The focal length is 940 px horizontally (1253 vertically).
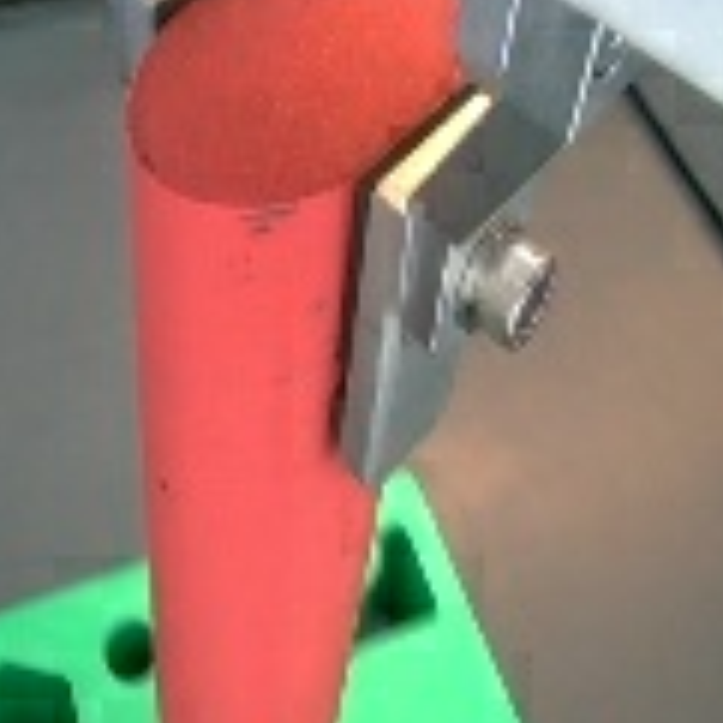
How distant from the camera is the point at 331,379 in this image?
14.0cm

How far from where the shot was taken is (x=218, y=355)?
0.130m

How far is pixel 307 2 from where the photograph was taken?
14.4 cm

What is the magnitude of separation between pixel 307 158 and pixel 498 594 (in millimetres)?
354

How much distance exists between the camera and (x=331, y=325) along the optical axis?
0.438 feet

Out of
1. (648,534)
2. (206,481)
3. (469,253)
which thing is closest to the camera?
(469,253)

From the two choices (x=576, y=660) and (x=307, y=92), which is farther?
(x=576, y=660)

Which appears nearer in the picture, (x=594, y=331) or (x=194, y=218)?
(x=194, y=218)

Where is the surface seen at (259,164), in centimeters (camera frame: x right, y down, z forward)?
(-1.3, -1.9, 12.2)

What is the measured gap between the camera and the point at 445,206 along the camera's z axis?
117mm

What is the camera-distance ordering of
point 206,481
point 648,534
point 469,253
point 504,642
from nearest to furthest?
1. point 469,253
2. point 206,481
3. point 504,642
4. point 648,534

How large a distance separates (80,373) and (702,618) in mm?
325

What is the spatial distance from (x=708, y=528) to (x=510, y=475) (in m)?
0.099

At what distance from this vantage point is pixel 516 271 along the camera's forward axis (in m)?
0.117

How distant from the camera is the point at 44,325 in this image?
19.87 inches

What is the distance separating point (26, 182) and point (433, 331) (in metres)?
0.496

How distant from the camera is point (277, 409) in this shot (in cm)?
13.7

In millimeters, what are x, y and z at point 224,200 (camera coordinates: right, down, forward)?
(-17, -15, 118)

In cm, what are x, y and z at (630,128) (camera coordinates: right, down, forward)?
(17.3, -11.2, 65.8)

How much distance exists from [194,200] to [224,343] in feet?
0.057

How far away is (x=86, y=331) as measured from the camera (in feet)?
1.660

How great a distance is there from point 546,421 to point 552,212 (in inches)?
5.12

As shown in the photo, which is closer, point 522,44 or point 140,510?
point 522,44
